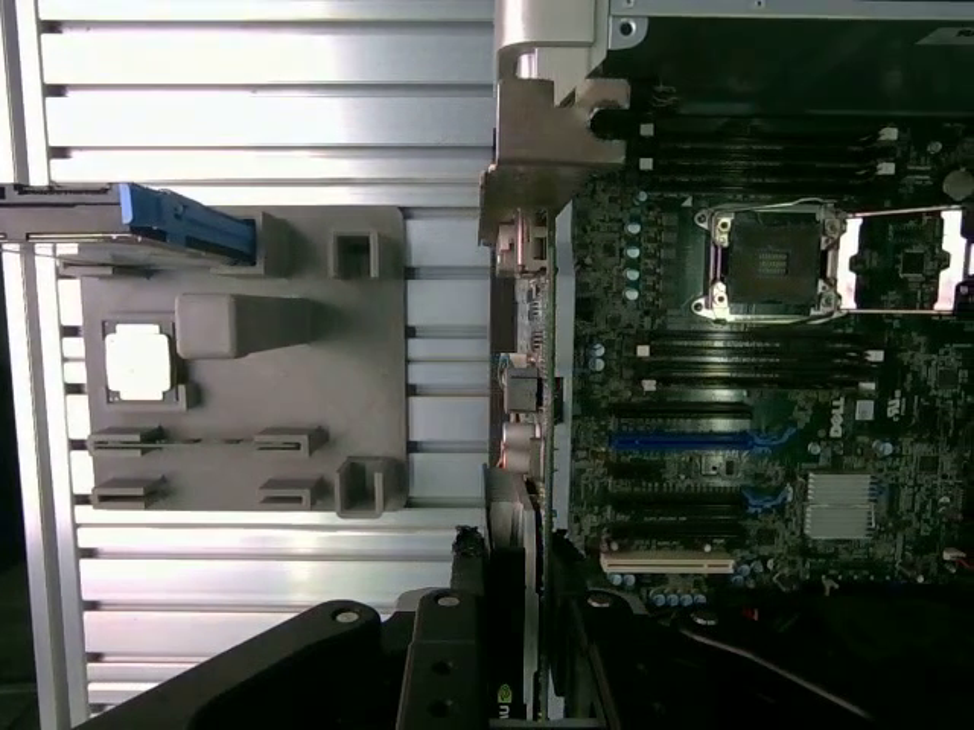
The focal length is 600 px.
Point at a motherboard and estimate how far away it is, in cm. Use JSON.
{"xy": [772, 426], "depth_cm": 39.2}
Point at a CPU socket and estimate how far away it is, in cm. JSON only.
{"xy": [772, 254], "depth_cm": 37.9}
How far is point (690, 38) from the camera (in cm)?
25.1
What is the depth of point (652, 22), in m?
0.233
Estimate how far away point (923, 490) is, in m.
0.397
